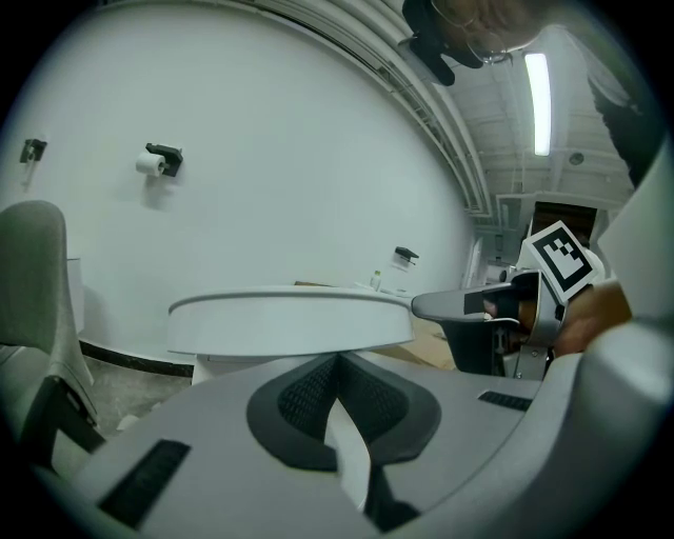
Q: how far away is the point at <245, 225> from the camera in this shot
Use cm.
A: 69.0 centimeters.
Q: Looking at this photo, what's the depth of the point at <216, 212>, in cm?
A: 60.3 centimeters.
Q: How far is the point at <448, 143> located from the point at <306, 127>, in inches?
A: 72.8 inches.
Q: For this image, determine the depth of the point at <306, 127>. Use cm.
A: 74.0 centimeters.
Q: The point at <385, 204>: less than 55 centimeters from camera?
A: No.
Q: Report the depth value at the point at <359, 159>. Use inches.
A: 38.6 inches.
